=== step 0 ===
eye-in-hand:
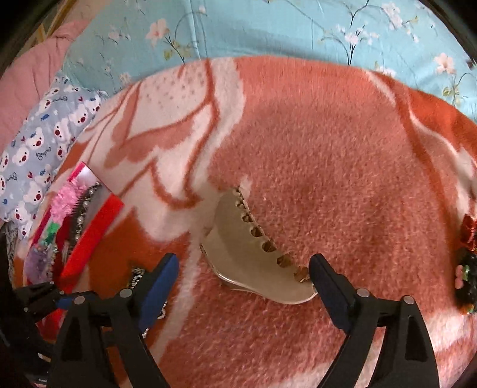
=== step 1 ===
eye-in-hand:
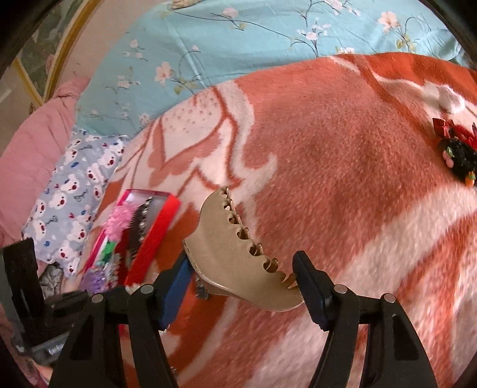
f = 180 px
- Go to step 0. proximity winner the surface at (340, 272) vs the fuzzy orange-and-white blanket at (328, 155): the surface at (340, 272)
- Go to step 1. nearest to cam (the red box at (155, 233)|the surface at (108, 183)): the red box at (155, 233)
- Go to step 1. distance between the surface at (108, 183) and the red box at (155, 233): 47.7 cm
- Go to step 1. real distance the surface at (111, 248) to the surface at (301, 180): 38.5 cm
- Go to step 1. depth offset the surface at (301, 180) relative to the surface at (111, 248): -10.9 cm
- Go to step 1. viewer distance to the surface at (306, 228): 17.0 cm
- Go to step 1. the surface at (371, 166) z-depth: 15.4 cm
